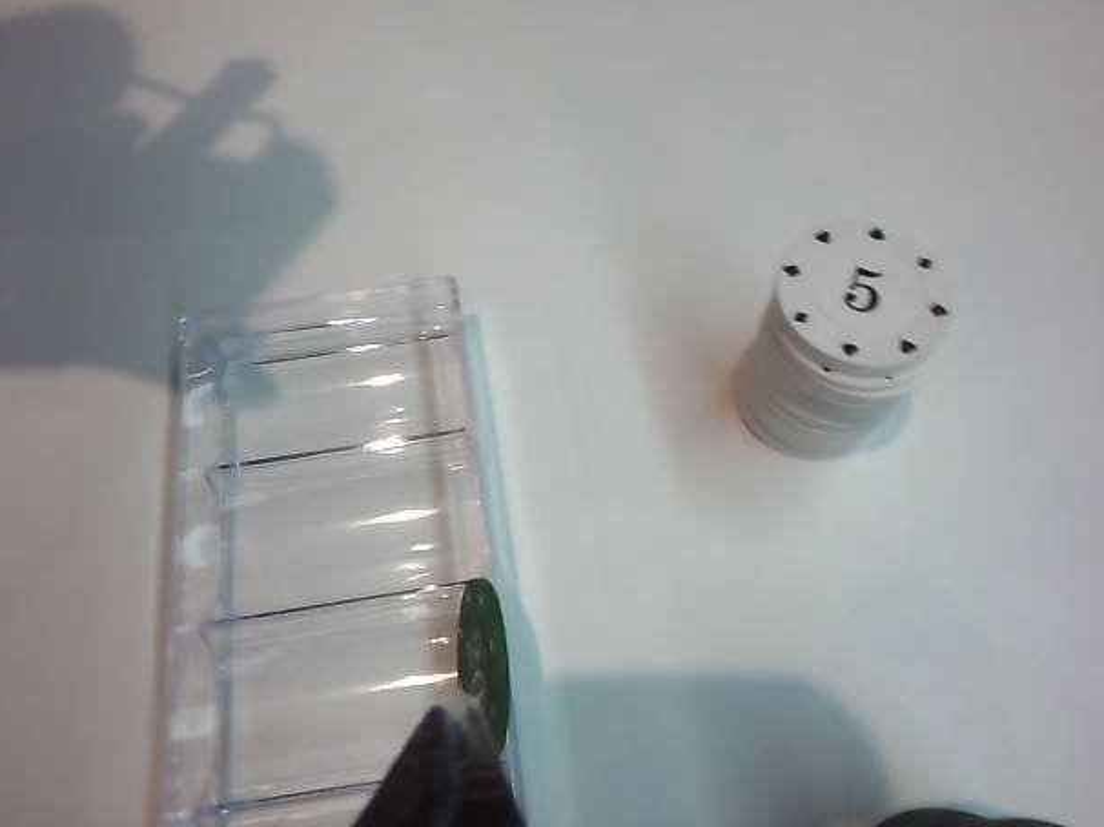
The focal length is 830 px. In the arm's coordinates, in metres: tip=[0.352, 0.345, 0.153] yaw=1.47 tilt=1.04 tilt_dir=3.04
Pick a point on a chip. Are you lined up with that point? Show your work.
Chip: pixel (485, 665)
Spot straight below the gripper: (492, 770)
Offset right in the picture ≈ -0.002 m
Offset up in the picture ≈ 0.019 m
Picture right, in the arm's axes = (cos(yaw), sin(yaw)) = (cos(1.47), sin(1.47)) = (0.101, 0.995)
Picture up, in the arm's axes = (-sin(yaw), cos(yaw)) = (-0.995, 0.101)
Move = offset right * picture right + offset up * picture up = -0.002 * (0.101, 0.995) + 0.019 * (-0.995, 0.101) = (-0.019, 0.000) m
Target = tip + move = (0.352, 0.345) + (-0.019, 0.000) = (0.333, 0.345) m
Length of the move = sqrt((-0.019)^2 + 0.000^2) = 0.019 m
Lined up (within 0.02 m)? 0.019 < 0.02, so yes
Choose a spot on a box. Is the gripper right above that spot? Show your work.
Box: pixel (321, 447)
Spot straight below the gripper: (492, 770)
Offset right in the picture ≈ -0.052 m
Offset up in the picture ≈ 0.081 m
Picture right, in the arm's axes = (cos(yaw), sin(yaw)) = (cos(1.47), sin(1.47)) = (0.101, 0.995)
Picture up, in the arm's axes = (-sin(yaw), cos(yaw)) = (-0.995, 0.101)
Move = offset right * picture right + offset up * picture up = -0.052 * (0.101, 0.995) + 0.081 * (-0.995, 0.101) = (-0.086, -0.044) m
Target = tip + move = (0.352, 0.345) + (-0.086, -0.044) = (0.266, 0.301) m
Length of the move = sqrt((-0.086)^2 + (-0.044)^2) = 0.097 m
Lined up (within 0.02 m)? 0.097 >= 0.02, so no
